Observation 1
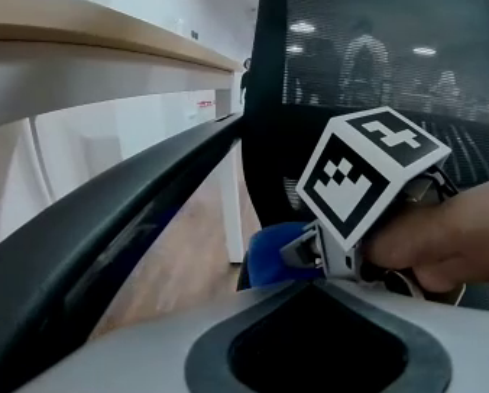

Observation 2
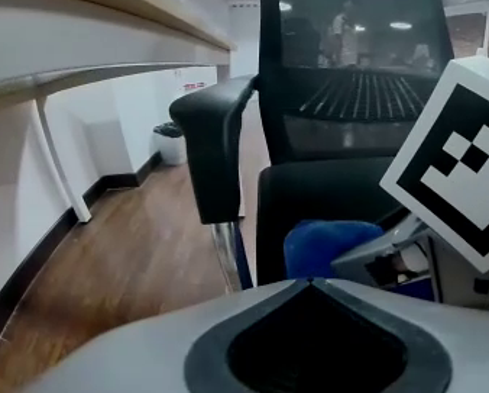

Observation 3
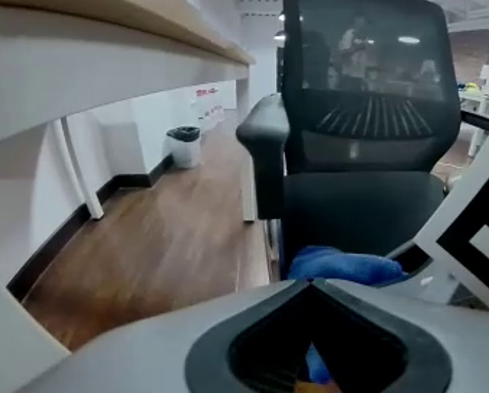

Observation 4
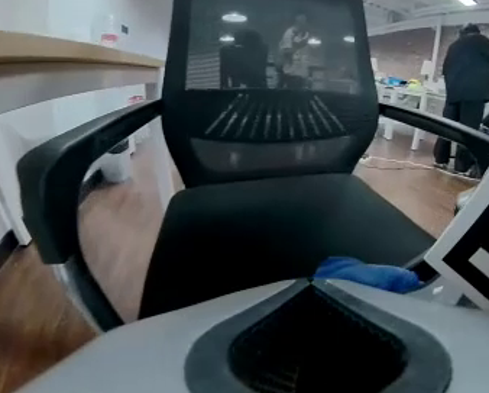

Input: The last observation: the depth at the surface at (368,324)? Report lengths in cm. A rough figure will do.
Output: 6
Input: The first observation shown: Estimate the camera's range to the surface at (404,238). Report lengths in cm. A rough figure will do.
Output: 10
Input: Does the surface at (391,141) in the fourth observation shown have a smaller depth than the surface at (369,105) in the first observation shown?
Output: no
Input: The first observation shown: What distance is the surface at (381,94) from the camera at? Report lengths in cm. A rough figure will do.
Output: 23
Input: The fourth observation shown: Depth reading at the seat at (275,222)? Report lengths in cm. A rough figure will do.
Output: 41
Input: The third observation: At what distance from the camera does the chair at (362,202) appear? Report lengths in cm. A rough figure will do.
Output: 43
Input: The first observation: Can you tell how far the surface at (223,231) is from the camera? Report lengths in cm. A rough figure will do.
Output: 125
